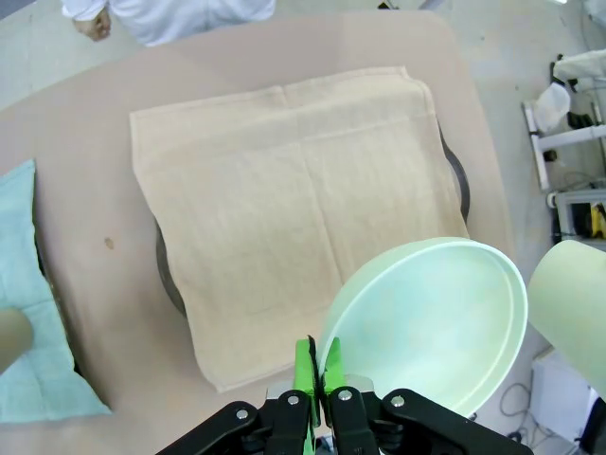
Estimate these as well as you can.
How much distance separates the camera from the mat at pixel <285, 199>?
42.0 cm.
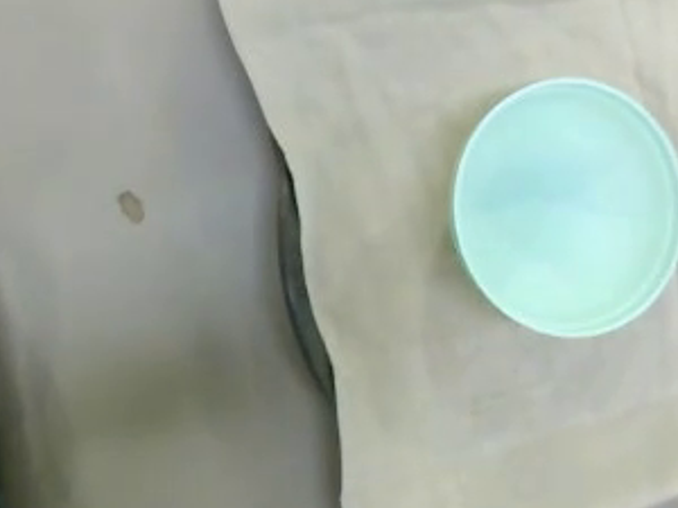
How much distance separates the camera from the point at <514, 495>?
37.4 cm.
